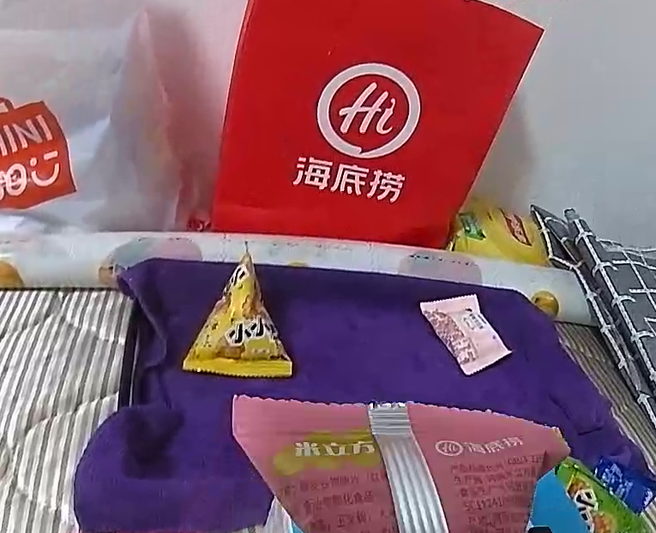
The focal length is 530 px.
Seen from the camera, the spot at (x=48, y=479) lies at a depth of 25.2 centimeters.
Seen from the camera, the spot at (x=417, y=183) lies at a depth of 46.5 centimeters.
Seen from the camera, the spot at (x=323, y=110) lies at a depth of 42.3 centimeters.
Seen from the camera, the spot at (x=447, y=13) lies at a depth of 38.0 centimeters.
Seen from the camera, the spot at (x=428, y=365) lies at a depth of 39.4 centimeters.
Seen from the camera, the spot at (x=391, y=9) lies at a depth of 37.9 centimeters.
